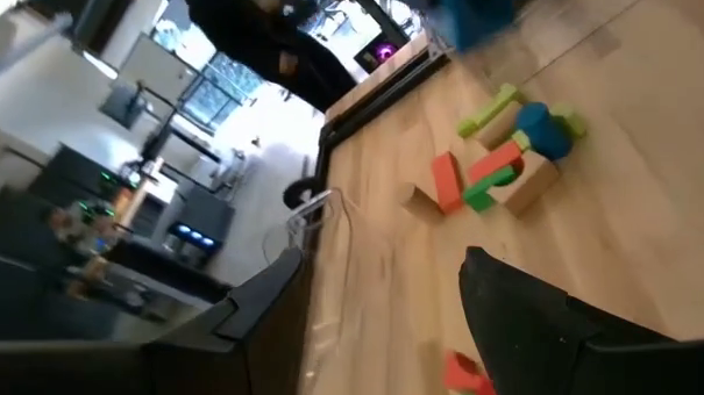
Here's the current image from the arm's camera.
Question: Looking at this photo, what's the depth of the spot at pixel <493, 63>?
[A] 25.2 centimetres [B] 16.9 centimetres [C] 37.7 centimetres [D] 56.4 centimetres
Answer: [D] 56.4 centimetres

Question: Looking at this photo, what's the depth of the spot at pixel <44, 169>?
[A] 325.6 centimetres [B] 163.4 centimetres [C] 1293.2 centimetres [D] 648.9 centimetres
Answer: [A] 325.6 centimetres

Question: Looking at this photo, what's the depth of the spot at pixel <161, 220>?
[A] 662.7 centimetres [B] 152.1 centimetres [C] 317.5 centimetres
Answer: [C] 317.5 centimetres

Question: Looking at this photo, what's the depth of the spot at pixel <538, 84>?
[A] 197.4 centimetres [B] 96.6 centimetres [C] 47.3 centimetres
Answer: [C] 47.3 centimetres

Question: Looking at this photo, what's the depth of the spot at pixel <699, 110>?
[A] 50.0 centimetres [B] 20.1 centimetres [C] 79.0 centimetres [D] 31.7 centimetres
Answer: [D] 31.7 centimetres

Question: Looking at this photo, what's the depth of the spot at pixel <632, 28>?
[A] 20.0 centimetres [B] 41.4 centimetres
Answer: [B] 41.4 centimetres

